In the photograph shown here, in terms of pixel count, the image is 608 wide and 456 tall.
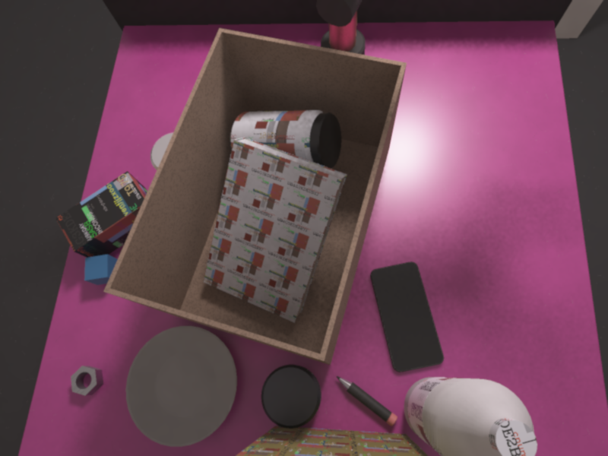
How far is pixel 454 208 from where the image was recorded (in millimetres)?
715

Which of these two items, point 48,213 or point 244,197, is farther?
point 48,213

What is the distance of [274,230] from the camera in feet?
2.017

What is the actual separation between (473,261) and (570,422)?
0.832ft

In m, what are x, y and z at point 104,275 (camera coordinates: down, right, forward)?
(0.076, -0.318, 0.691)

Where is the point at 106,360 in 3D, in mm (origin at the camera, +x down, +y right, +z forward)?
(210, -312, 686)

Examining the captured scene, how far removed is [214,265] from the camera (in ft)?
2.182

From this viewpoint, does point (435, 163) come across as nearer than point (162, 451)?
No

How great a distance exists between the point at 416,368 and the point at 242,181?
0.370m

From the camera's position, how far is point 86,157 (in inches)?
72.73

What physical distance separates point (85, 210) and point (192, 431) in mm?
381

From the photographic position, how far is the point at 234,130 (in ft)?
2.155

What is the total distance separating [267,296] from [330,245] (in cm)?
13.7

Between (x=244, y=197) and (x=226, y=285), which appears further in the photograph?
(x=226, y=285)

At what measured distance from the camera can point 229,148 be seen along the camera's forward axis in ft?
2.377

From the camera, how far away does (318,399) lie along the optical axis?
60.9cm

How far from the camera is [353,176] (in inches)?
29.35

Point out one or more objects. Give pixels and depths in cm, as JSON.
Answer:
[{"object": "box", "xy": [103, 217], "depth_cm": 68.9}, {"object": "marker", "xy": [368, 401], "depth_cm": 61.8}, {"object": "plate", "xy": [181, 386], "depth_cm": 65.9}, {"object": "bottle", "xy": [470, 418], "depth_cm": 37.4}]
